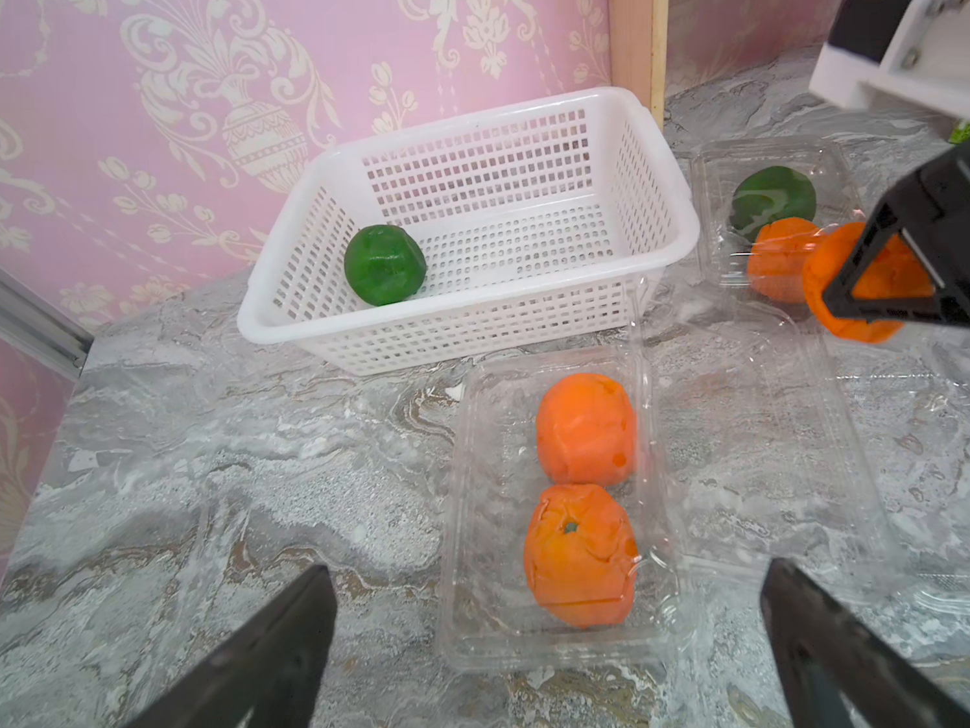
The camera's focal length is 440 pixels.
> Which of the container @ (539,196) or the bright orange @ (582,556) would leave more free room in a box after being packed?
the bright orange
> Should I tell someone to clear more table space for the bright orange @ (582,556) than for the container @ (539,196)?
no
